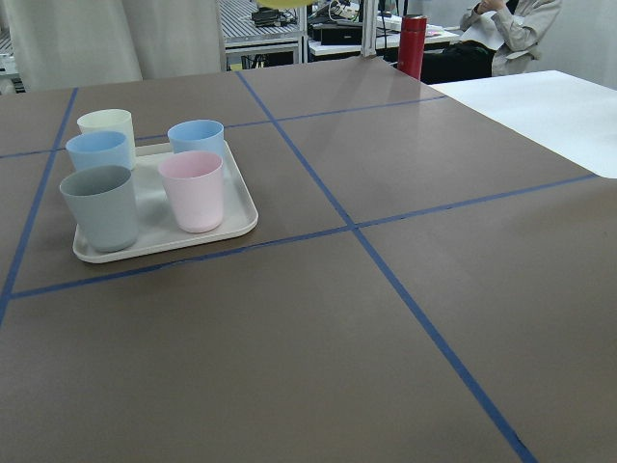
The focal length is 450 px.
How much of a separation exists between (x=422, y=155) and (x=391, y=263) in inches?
11.75

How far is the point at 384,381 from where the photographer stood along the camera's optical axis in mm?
375

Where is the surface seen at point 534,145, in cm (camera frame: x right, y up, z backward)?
(38.4, 14.5, -76.1)

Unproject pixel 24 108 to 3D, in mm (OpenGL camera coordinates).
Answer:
(-625, 266, -973)

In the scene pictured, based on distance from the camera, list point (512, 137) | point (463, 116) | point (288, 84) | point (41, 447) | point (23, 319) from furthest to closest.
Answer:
point (288, 84) > point (463, 116) > point (512, 137) > point (23, 319) > point (41, 447)

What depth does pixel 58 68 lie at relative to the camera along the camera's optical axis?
147.7 cm

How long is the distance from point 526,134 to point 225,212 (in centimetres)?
80.5

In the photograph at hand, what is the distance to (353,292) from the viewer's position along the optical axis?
1.529 feet

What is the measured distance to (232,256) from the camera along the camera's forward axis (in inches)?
20.56

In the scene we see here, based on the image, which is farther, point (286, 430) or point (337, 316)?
point (337, 316)

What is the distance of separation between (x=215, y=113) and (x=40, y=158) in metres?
0.335

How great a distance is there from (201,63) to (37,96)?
2.562 feet

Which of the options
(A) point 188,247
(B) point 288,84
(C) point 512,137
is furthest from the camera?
(B) point 288,84

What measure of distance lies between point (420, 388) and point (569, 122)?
1.019 m

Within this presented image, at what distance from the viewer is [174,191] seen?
0.519 meters

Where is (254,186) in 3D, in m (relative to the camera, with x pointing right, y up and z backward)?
(-0.081, 0.064, -0.662)

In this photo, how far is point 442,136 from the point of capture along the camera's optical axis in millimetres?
801

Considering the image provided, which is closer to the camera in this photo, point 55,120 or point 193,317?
point 193,317

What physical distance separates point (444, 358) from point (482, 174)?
37.6cm

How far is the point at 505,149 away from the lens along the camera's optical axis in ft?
2.456

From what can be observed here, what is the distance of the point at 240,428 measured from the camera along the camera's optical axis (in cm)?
34.2

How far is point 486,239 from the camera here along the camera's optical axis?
539 millimetres

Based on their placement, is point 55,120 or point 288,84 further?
point 288,84
